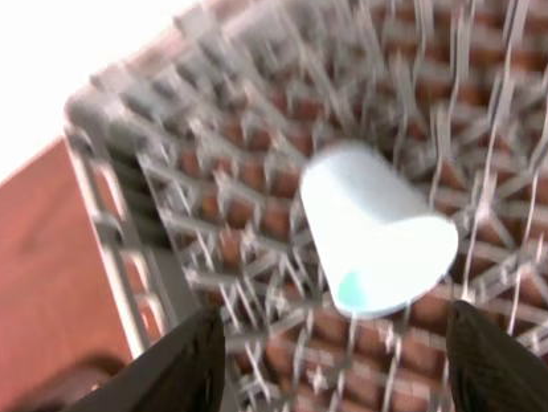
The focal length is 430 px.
How far away is the cup at (x=387, y=241) from the hand's fingertips?
a: 3.2 cm
b: 6.6 cm
c: 13.4 cm
=> c: 13.4 cm
